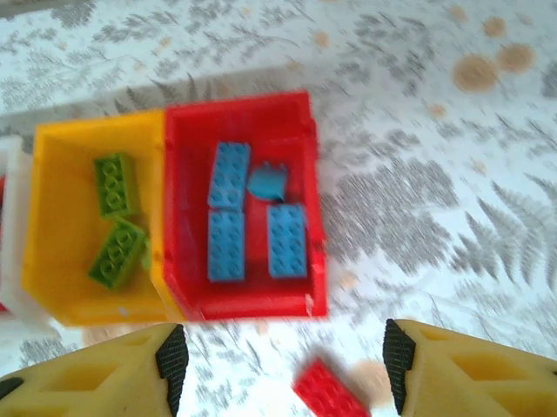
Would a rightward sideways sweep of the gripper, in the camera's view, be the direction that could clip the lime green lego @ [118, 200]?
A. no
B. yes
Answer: A
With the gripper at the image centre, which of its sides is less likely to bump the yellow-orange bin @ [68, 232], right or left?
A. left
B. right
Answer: B
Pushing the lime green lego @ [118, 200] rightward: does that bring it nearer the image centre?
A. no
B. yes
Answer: B
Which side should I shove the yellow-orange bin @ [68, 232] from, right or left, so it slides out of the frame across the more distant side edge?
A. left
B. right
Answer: A
